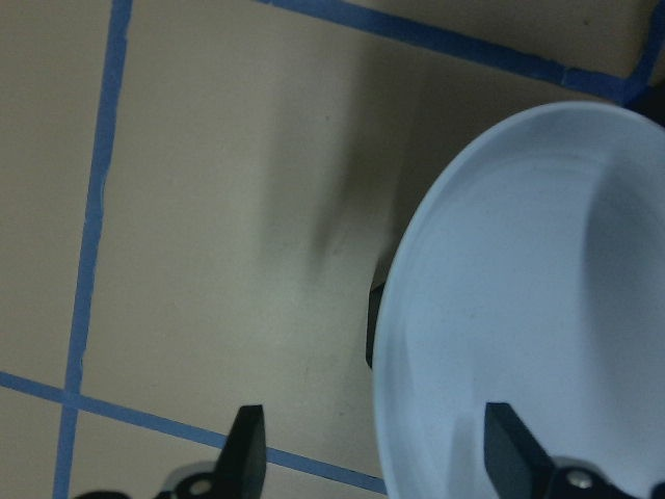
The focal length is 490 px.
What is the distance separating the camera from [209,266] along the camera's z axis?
0.261 m

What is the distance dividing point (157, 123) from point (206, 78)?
0.034m

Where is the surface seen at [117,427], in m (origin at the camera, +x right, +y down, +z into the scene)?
(-0.134, 0.108, 0.291)

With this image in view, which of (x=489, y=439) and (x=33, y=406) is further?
(x=33, y=406)

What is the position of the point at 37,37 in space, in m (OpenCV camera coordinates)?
(-0.147, -0.102, 0.235)

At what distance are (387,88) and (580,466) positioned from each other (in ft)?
0.571

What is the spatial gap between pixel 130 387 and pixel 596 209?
265mm

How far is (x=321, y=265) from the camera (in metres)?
0.255

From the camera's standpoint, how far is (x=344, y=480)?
29.0 cm

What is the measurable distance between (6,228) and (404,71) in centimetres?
22.6

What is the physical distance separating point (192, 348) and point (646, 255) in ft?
0.769

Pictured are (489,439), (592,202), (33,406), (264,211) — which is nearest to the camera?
(489,439)

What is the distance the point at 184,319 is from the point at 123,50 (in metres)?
0.141

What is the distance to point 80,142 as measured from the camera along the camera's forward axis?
9.77 inches

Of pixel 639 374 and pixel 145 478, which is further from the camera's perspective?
pixel 145 478

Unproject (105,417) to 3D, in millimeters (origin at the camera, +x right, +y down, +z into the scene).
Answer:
(-140, 101, 289)

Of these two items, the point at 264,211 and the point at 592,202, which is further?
the point at 264,211

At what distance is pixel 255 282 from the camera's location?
26.1 cm

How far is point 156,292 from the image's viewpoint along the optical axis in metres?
0.267

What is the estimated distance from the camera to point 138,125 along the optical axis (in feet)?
0.798

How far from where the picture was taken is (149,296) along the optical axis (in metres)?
0.268

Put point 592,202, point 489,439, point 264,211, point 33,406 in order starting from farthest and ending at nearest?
point 33,406
point 264,211
point 592,202
point 489,439

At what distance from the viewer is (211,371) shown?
278 mm
